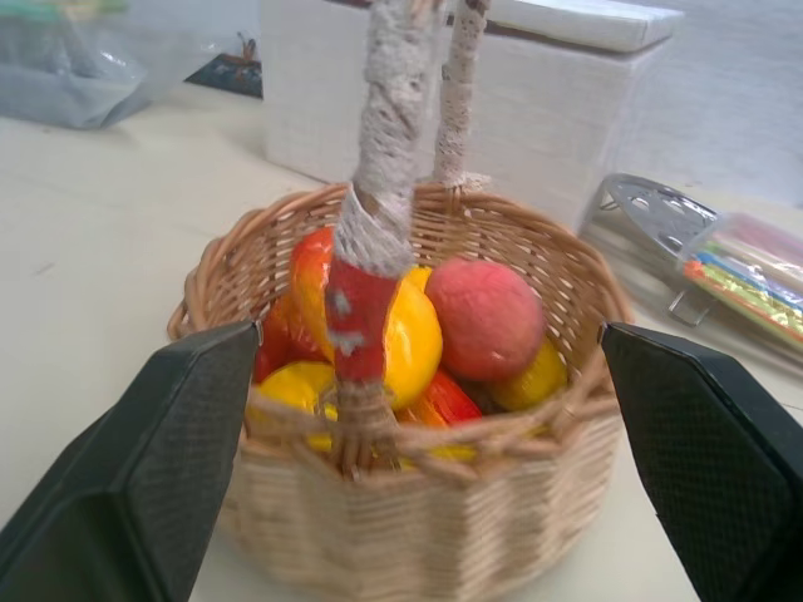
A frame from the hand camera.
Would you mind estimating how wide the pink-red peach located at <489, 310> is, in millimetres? 48mm
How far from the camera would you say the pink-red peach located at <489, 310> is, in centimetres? 22.5cm
